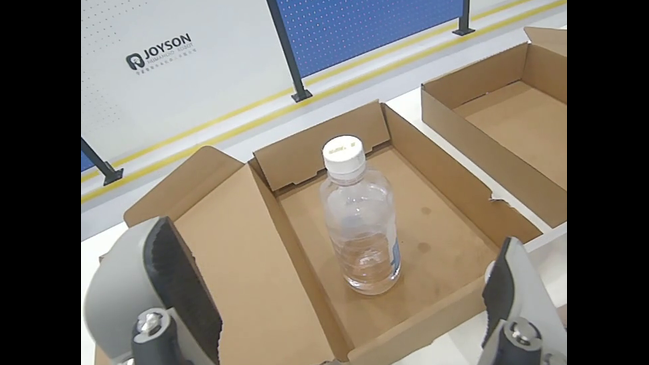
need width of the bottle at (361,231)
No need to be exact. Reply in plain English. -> 61 millimetres wide.
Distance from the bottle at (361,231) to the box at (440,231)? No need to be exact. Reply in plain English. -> About 160 millimetres, straight-line.
